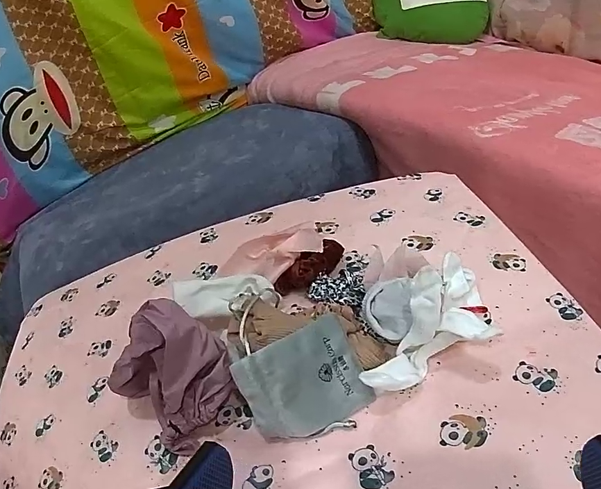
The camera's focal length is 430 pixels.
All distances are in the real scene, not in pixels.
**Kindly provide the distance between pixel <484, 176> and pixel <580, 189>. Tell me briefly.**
That's roughly 15.0 centimeters.

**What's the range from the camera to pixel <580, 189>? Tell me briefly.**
Depth: 42.6 centimeters.

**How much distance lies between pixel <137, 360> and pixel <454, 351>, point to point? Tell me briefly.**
Around 24.6 centimeters, point to point.

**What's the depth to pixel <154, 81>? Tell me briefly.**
I'd say 89.7 centimeters.

